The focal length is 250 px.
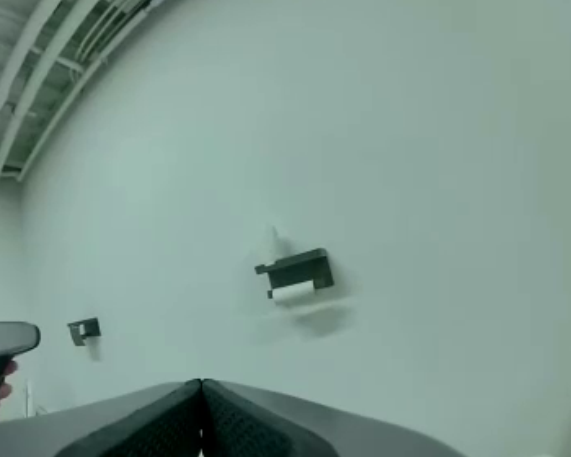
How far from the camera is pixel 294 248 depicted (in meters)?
0.706

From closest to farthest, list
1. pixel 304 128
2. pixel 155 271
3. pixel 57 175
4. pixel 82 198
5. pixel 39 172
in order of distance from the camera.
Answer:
1. pixel 304 128
2. pixel 155 271
3. pixel 82 198
4. pixel 57 175
5. pixel 39 172

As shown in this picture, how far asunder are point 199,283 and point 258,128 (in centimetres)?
54.8

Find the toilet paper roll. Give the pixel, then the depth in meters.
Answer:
[292, 289], 0.595 meters

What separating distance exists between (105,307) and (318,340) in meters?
1.004

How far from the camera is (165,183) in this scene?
0.879m

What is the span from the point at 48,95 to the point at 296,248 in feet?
7.531

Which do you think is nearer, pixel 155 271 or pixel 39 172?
pixel 155 271

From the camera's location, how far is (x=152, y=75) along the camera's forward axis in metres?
0.986

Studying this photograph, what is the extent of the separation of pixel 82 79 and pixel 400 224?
1.802m

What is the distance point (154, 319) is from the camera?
0.830 meters

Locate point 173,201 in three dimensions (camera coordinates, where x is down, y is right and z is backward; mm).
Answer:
(-110, -409, -857)

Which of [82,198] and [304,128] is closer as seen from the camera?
[304,128]

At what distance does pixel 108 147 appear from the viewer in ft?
3.402

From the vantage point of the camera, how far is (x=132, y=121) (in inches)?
38.97

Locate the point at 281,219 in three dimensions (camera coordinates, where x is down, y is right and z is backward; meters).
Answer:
(-0.026, -0.011, -0.728)

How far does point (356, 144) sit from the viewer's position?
690 mm

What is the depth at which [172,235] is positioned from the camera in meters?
0.842
